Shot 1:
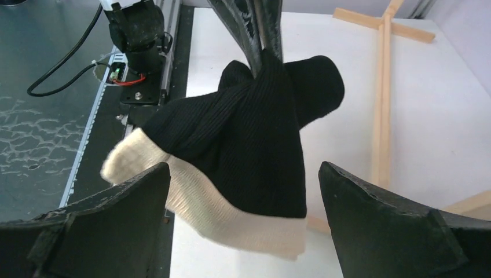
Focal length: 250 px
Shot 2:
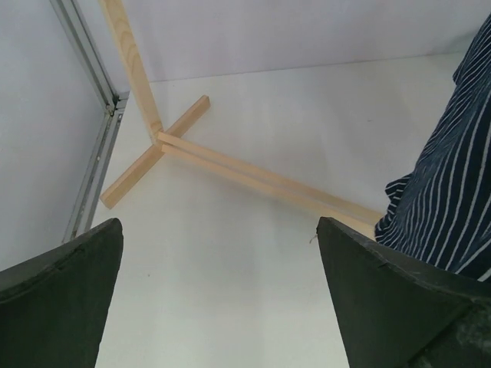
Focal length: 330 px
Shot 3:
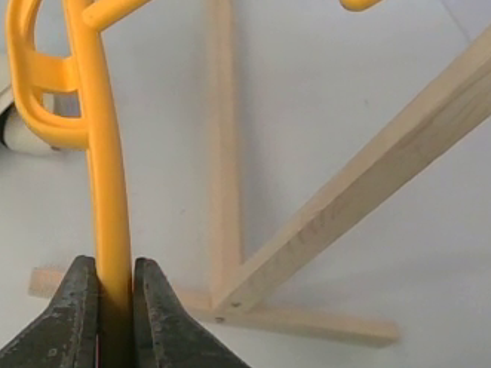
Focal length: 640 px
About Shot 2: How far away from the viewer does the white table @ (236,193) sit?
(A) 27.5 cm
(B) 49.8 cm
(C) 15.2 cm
(B)
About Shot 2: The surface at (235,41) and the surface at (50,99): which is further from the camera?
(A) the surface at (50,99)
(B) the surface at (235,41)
(B)
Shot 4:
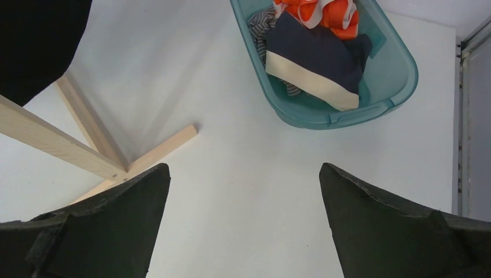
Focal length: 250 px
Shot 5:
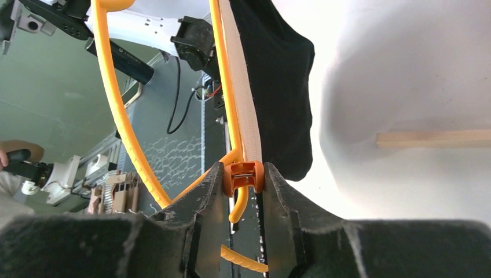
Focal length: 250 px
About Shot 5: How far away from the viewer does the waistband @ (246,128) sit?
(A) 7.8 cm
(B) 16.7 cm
(B)
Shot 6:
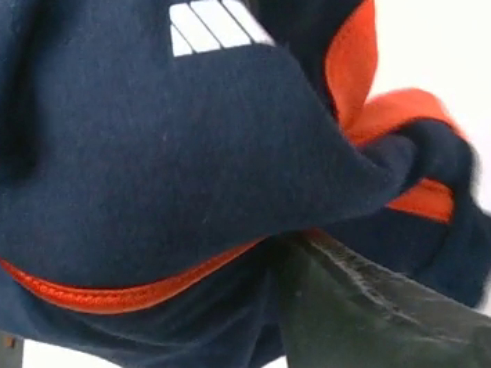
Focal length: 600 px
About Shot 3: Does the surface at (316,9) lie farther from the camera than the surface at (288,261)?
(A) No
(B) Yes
(B)
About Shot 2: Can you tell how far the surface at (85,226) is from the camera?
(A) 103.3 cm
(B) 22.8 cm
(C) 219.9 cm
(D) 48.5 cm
(D)
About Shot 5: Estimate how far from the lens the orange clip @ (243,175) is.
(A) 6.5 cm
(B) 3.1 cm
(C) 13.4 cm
(C)
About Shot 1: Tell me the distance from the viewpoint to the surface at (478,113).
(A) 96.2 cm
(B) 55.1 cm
(B)
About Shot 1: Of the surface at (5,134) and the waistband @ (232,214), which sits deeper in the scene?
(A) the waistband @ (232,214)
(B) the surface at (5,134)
(B)
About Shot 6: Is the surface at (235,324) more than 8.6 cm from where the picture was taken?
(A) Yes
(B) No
(A)
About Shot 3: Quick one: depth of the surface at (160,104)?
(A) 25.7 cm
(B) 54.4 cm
(B)
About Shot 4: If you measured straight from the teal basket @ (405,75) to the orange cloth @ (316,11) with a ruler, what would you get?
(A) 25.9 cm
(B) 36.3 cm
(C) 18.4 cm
(C)
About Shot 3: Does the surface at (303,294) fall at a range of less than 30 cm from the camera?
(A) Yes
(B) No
(B)
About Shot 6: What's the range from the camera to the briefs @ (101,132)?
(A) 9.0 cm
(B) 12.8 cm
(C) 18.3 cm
(A)
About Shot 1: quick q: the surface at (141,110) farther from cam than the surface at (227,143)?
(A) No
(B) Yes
(B)
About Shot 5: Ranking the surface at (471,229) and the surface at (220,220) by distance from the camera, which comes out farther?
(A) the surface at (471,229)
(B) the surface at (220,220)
(B)
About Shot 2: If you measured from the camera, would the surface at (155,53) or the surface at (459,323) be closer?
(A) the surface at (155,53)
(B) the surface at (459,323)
(B)
